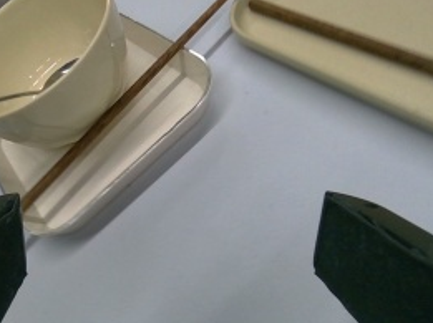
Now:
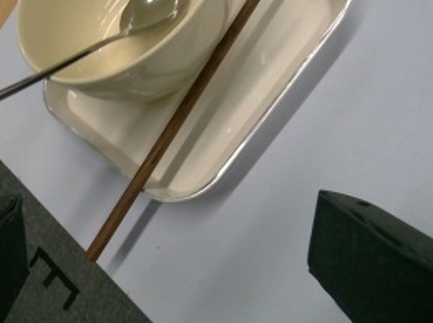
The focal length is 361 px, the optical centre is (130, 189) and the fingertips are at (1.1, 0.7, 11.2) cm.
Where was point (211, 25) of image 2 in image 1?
[94, 92]
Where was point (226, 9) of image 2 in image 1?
[112, 83]
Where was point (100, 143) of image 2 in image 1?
[10, 178]
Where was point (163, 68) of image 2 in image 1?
[45, 121]
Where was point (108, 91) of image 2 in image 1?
[7, 133]
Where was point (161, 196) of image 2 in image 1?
[38, 230]
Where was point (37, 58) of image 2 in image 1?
out of view
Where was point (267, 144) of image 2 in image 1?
[133, 199]
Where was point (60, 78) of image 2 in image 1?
out of view
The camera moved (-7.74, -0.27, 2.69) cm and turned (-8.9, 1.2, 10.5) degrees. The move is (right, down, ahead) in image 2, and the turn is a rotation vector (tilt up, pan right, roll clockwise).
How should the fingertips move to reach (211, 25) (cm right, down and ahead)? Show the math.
Same point in image 1: (94, 92)
Lens distortion: small
With the camera's turn undone = (94, 92) rotated by (8.9, -1.2, -10.5) degrees = (61, 38)
Shift in x = 61 - 211 = -150 px
Pixels from centre = 61 - 130 = -69 px
Depth = (focal length * move right - pixels from centre * move ahead) / shift = (361 * (-7.74) - (-69) * 2.69) / (-150) = (-2794.14 - (-185.61)) / (-150) = -2608.53 / (-150) = 17.4 cm
Right of the camera = (x - centre x) * depth / focal length = (211 - 130) * 17.4 / 361 = 3.9 cm
Down from the camera = (y - centre y) * depth / focal length = (25 - 189) * 17.4 / 361 = -7.9 cm
Offset = (right, down, depth) - fingertips = (3.9, -7.9, 17.4) - (1.1, 0.7, 11.2) = (2.8, -8.6, 6.2) cm
Is that point where the fingertips would close? no
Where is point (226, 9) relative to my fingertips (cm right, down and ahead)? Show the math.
Same point in image 1: (112, 83)
Lens distortion: small
With the camera's turn undone = (112, 83) rotated by (8.9, -1.2, -10.5) degrees = (78, 25)
Shift in x = 78 - 226 = -148 px
Pixels from centre = 78 - 130 = -52 px
Depth = (focal length * move right - pixels from centre * move ahead) / shift = (361 * (-7.74) - (-52) * 2.69) / (-148) = (-2794.14 - (-139.88)) / (-148) = -2654.26 / (-148) = 17.9 cm
Right of the camera ~ 4.8 cm
Down from the camera ~ -9.1 cm
Offset = (right, down, depth) - fingertips = (4.8, -9.1, 17.9) - (1.1, 0.7, 11.2) = (3.7, -9.8, 6.7) cm
Is that point where the fingertips would close? no
